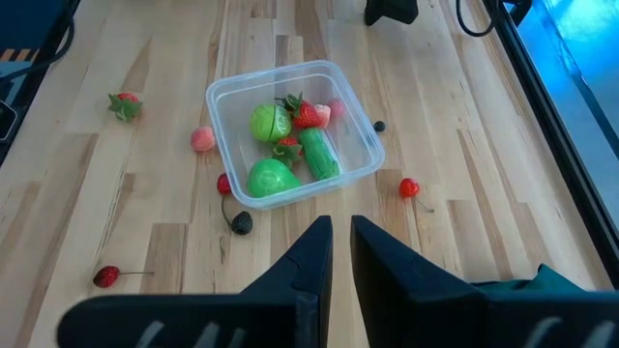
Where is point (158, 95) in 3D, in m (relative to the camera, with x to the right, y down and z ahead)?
(-0.212, -0.111, 0.430)

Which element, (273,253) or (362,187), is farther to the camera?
(362,187)

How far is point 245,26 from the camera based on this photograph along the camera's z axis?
1.668ft

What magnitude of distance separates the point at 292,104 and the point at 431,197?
218mm

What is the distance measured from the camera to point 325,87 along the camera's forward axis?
0.433m

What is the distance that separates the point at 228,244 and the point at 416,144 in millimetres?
281

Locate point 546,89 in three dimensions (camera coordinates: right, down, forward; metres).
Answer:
(0.380, -0.140, 0.504)

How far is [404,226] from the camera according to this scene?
0.383 meters

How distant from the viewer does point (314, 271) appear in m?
0.067

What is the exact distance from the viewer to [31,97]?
41.1cm

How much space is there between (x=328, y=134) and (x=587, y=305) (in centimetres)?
40.2

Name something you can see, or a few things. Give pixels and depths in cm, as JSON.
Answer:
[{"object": "box", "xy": [293, 130], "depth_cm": 41.9}]

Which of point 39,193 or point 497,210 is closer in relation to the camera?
point 39,193

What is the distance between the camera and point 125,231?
0.346 m

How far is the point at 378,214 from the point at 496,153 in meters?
0.208

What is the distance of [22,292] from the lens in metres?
0.310

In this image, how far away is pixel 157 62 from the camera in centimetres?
45.5

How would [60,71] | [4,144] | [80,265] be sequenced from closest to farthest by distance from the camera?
[80,265] < [4,144] < [60,71]
